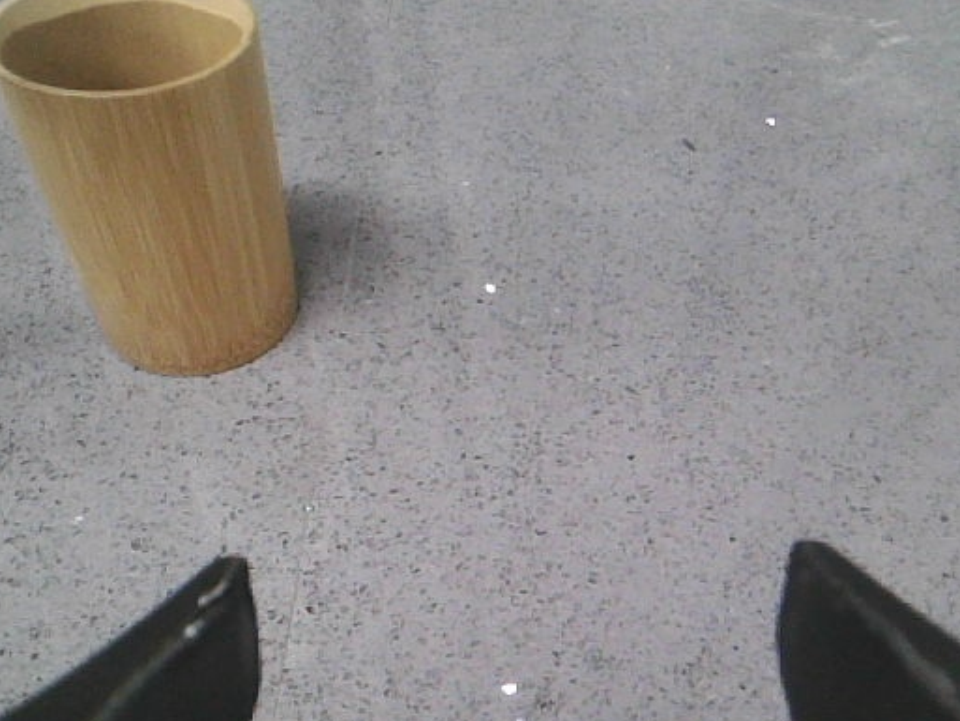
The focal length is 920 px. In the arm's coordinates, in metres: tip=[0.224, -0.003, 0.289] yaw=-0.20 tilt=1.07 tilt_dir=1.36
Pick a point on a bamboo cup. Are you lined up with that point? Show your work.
Bamboo cup: pixel (145, 163)
Where the gripper would land if it went straight down: below the image
Offset right in the image ~ -0.115 m
Offset up in the image ~ 0.181 m
Image right, in the arm's axes = (cos(yaw), sin(yaw)) = (cos(-0.20), sin(-0.20)) = (0.980, -0.199)
Image up, in the arm's axes = (-sin(yaw), cos(yaw)) = (0.199, 0.980)
Move = offset right * image right + offset up * image up = -0.115 * (0.980, -0.199) + 0.181 * (0.199, 0.980) = (-0.077, 0.200) m
New position = tip + move = (0.224, -0.003) + (-0.077, 0.200) = (0.147, 0.197) m
Length of the move = sqrt((-0.077)**2 + 0.200**2) = 0.214 m
Lined up (within 0.02 m)? 0.214 >= 0.02, so no
